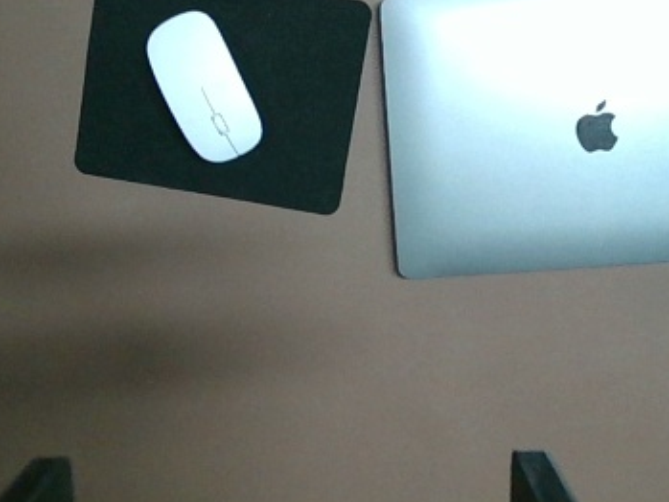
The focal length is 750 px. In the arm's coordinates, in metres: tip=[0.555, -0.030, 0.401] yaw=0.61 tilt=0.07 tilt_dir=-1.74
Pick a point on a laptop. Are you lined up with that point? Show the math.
Laptop: pixel (587, 123)
Spot straight below the gripper: (356, 198)
Gap right in the picture ≈ 0.172 m
Gap up in the picture ≈ 0.053 m
Picture right, in the arm's axes = (cos(yaw), sin(yaw)) = (cos(0.61), sin(0.61)) = (0.820, 0.573)
Picture up, in the arm's axes = (-sin(yaw), cos(yaw)) = (-0.573, 0.820)
Move = gap right × picture right + gap up × picture up = 0.172 × (0.820, 0.573) + 0.053 × (-0.573, 0.820) = (0.111, 0.142) m
Goal = tip + move = (0.555, -0.030) + (0.111, 0.142) = (0.666, 0.112) m
Length of the move = √(0.111² + 0.142²) = 0.180 m
Lined up (within 0.02 m)? 0.180 ≥ 0.02, so no
